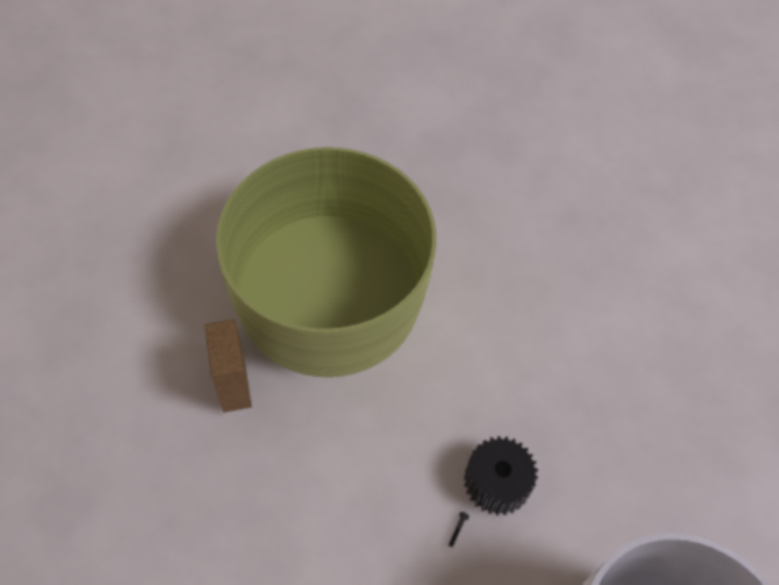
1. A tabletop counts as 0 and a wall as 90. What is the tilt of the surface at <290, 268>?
~0°
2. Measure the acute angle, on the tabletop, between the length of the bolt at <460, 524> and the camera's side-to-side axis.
~64°
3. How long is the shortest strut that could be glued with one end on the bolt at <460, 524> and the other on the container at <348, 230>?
~3.6 inches
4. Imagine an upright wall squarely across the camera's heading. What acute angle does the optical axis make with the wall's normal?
~61°
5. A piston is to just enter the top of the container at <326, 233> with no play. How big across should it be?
~4.4 inches
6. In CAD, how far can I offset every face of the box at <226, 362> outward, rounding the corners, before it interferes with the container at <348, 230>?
~0.2 inches
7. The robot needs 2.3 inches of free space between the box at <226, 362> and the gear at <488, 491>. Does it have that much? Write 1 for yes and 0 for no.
1
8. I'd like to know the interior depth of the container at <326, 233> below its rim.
~2.4 inches
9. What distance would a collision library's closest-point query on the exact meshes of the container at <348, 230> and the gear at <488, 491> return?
~2.8 inches
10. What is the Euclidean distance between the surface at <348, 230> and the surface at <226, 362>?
~5.3 inches
